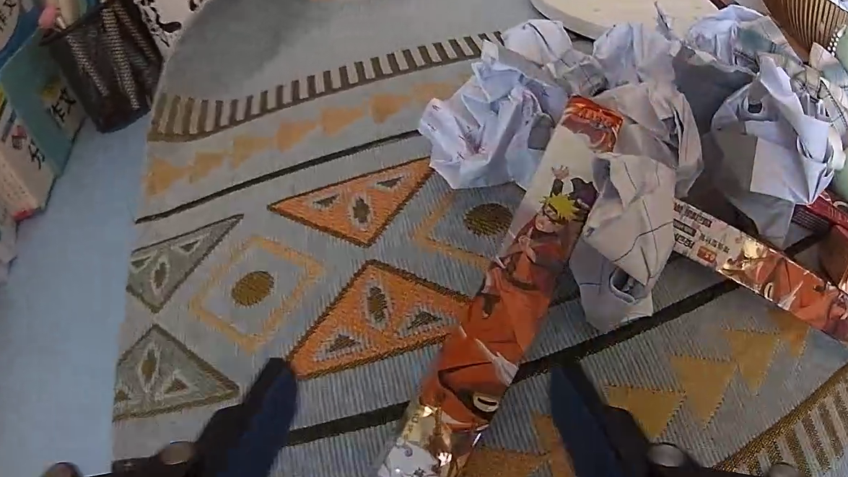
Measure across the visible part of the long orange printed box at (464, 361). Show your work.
Actual size ≈ 1.9 cm
Edges: (441, 348), (507, 386)
Size in the image = √((507 - 441)² + (386 - 348)²) = 76 px
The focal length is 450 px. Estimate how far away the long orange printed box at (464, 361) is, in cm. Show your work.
Distance from the camera = focal length · actual size / size in the image = 450 · 1.9 / 76 = 11.2 cm
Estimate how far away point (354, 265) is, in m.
0.171
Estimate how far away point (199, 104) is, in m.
0.244
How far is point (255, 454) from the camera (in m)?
0.082
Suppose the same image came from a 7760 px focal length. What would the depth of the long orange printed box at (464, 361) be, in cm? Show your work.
Distance from the camera = focal length · actual size / size in the image = 7760 · 1.9 / 76 = 194.0 cm
